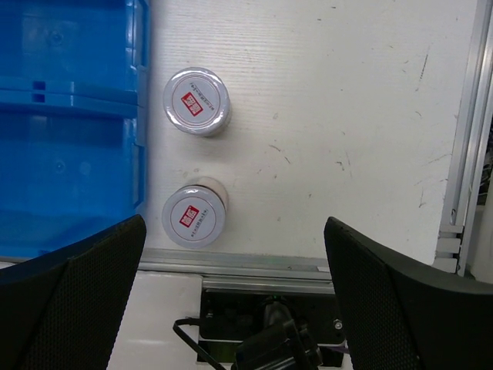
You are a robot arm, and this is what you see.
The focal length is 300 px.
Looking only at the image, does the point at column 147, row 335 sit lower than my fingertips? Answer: Yes.
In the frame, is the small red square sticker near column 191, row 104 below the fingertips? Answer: No.
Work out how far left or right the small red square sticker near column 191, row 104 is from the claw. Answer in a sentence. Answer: Relative to the jaws, the side-to-side position of the small red square sticker near column 191, row 104 is 4.6 cm to the left.
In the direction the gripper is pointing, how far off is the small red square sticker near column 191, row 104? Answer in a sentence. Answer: To be level with the small red square sticker near column 191, row 104, the gripper must still advance 15.4 cm.
